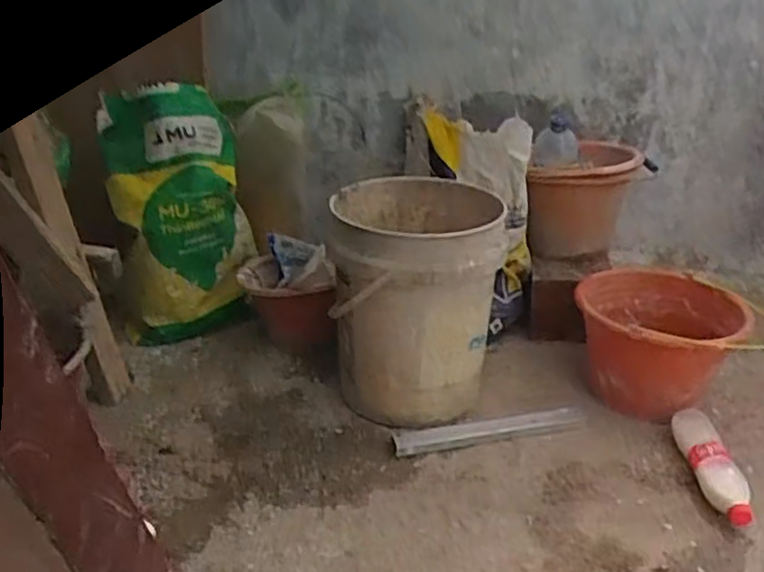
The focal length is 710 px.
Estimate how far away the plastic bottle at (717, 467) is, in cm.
111.0
